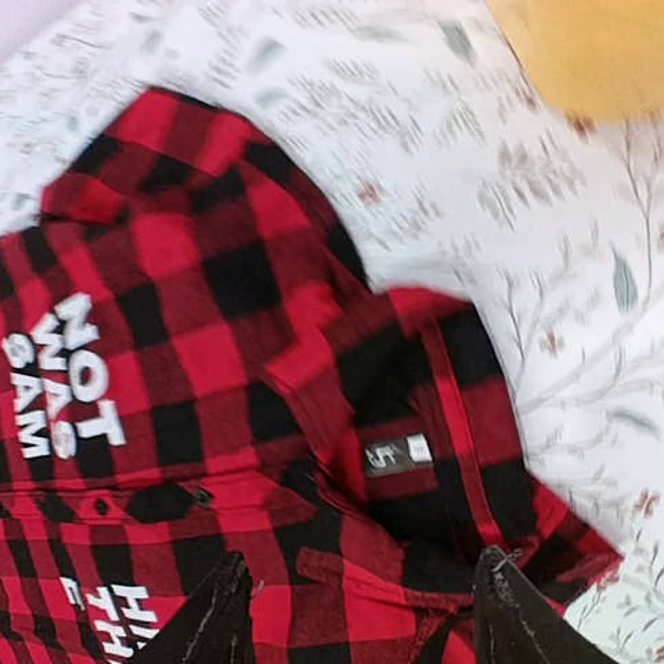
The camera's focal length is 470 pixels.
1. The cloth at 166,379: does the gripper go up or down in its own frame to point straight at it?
In gripper coordinates, pointing straight at the cloth at 166,379 requires the gripper to move down.
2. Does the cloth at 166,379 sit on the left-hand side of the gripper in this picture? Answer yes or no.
yes
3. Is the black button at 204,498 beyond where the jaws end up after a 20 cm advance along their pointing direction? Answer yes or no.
no
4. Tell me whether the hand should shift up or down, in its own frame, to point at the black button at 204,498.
To aim directly at the black button at 204,498, the end effector must shift, in its own frame, down.
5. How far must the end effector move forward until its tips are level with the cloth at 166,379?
Projected onto the approach axis, the distance from the fingertips to the cloth at 166,379 comes to 167 mm.
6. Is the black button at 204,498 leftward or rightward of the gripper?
Compared with the jaws, the black button at 204,498 is off to the left.
